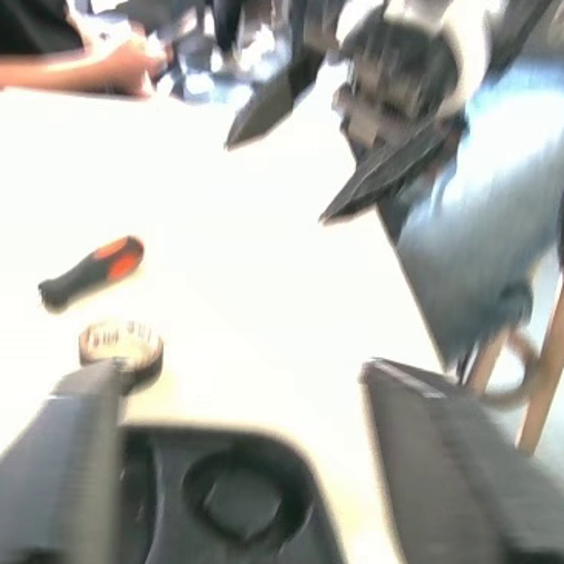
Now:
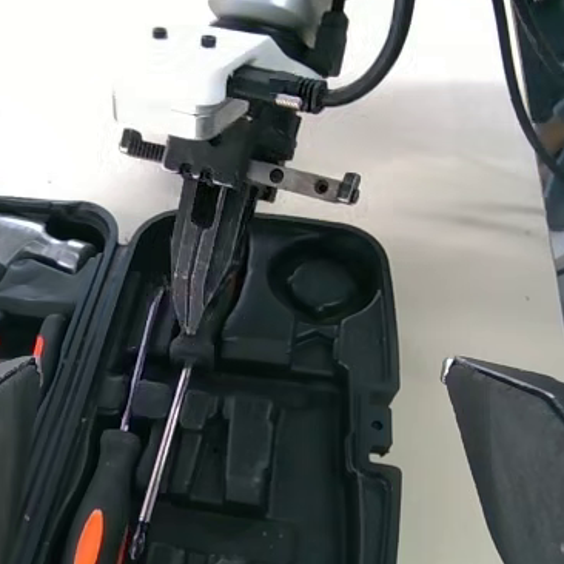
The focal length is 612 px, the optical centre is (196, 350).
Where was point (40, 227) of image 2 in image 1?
out of view
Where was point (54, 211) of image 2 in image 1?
out of view
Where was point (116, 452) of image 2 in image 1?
out of view
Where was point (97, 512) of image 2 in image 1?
out of view
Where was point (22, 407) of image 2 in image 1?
on the gripper
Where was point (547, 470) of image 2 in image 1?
on the gripper
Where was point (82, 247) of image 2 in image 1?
out of view
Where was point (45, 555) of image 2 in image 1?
out of view
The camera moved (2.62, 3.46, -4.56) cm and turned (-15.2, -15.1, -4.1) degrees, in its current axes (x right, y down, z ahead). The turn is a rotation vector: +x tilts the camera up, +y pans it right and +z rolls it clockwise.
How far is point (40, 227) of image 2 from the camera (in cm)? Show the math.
Match in image 1: out of view, so can't triangulate
Depth ≈ 35.0 cm
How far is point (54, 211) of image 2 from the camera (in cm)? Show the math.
Match in image 1: out of view, so can't triangulate
Depth ≈ 35.2 cm
